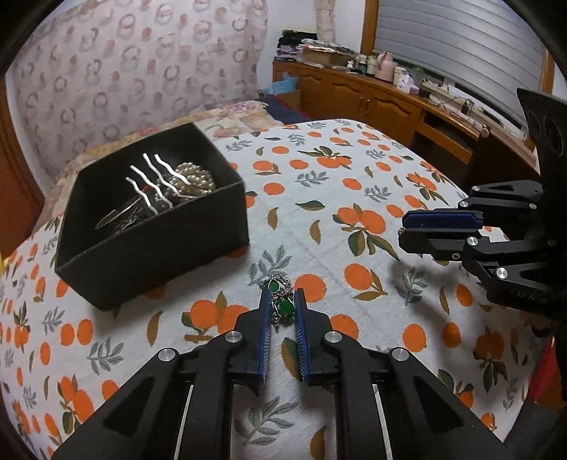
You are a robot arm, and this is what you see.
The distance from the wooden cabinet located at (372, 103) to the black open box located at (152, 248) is 1477 mm.
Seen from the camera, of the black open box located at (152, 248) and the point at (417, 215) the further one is the point at (417, 215).
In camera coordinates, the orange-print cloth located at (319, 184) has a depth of 211 mm.
